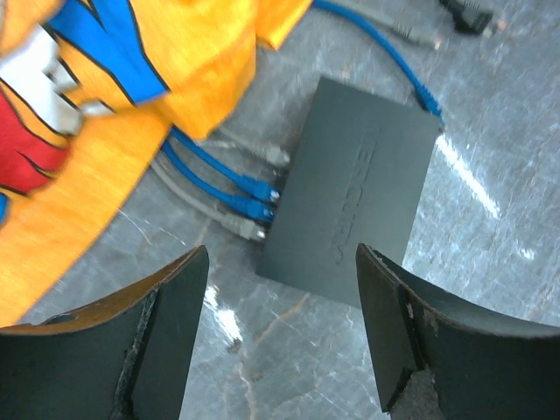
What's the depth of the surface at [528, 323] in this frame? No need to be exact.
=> Somewhere near 3 inches.
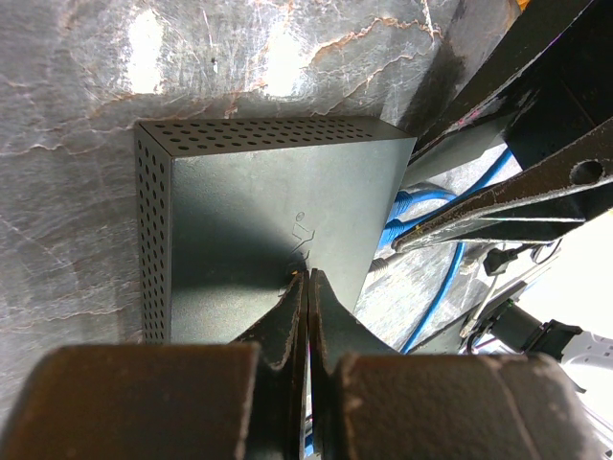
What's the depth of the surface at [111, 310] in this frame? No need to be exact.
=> Somewhere near 5 inches.
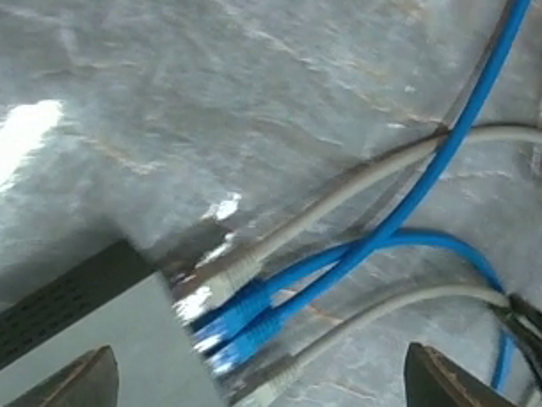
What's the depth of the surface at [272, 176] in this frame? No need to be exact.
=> Somewhere near 10 inches.
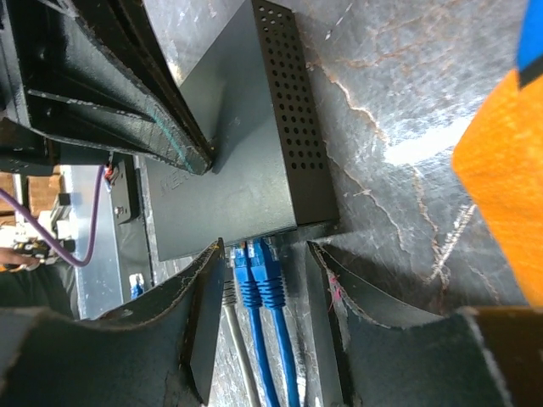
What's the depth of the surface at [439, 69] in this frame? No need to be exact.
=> Somewhere near 4 inches.
